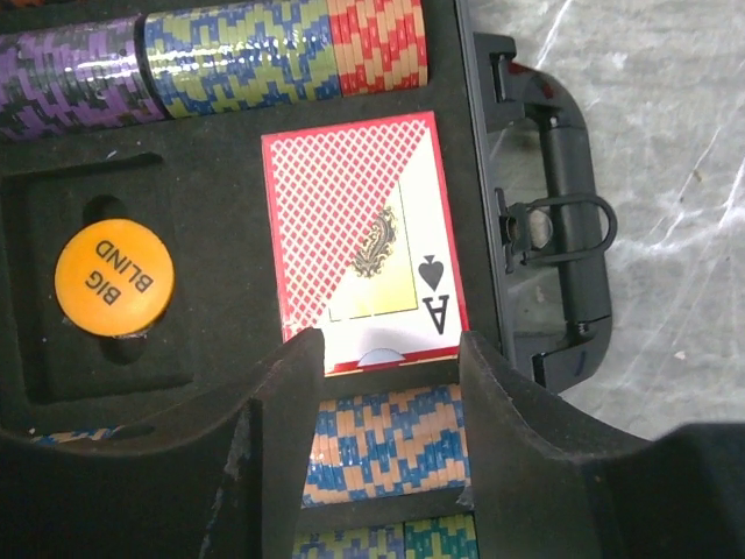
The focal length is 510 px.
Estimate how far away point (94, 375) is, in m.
0.208
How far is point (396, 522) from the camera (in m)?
0.196
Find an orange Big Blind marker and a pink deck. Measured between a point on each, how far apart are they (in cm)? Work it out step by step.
Orange Big Blind marker: pixel (116, 278), depth ≈ 20.8 cm
Pink deck: pixel (366, 233), depth ≈ 18.7 cm
Offset in the image plane ≈ 10.7 cm
Depth offset = 20.8 - 18.7 = 2.1 cm
Straight-line distance = √(offset in the image plane² + depth offset²) = √(10.7² + 2.1²) = 10.9 cm
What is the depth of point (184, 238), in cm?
19.5
